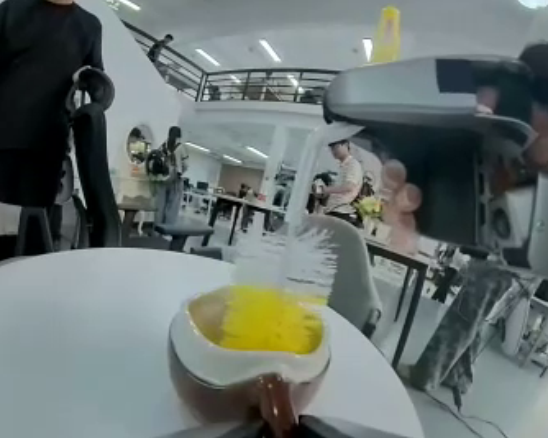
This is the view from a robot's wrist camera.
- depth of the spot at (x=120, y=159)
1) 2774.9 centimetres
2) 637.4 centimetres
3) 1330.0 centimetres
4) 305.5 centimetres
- 4
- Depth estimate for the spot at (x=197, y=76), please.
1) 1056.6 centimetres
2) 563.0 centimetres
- 2
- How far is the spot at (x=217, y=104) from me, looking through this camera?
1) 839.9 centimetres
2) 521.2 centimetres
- 2
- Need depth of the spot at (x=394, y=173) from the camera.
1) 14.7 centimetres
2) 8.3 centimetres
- 1
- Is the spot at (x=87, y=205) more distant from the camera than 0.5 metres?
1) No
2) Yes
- 2
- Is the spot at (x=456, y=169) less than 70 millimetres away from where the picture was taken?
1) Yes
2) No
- 2
